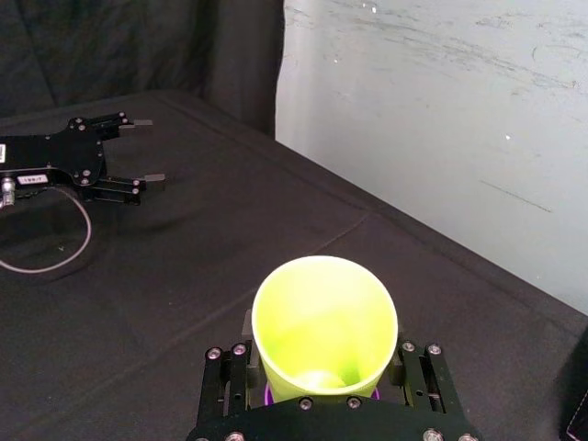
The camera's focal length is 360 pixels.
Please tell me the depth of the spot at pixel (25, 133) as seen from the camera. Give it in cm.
~59.9 centimeters
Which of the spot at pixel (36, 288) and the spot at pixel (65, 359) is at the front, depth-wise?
the spot at pixel (65, 359)
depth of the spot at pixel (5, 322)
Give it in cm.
~31.6 centimeters
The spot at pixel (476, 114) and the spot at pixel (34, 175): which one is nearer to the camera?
the spot at pixel (34, 175)
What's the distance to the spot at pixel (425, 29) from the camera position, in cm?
~63.3 centimeters
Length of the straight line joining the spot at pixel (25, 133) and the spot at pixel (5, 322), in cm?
~42.0 centimeters
